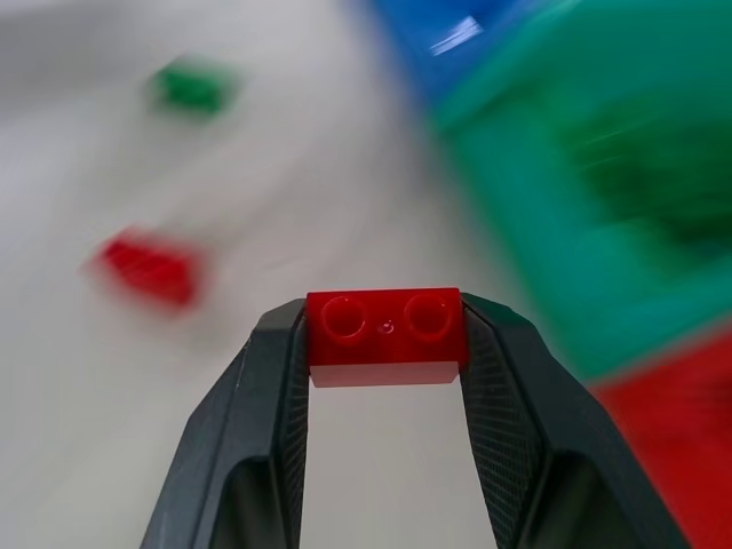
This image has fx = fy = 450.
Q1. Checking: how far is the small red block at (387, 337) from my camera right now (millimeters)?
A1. 88 mm

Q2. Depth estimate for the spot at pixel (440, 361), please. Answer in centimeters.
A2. 8.7 cm

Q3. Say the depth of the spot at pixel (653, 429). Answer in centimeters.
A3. 11.6 cm

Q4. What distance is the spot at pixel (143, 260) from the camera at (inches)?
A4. 6.7 in

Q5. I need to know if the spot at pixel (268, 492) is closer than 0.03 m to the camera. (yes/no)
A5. no

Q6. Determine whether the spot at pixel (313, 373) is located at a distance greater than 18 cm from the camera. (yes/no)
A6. no

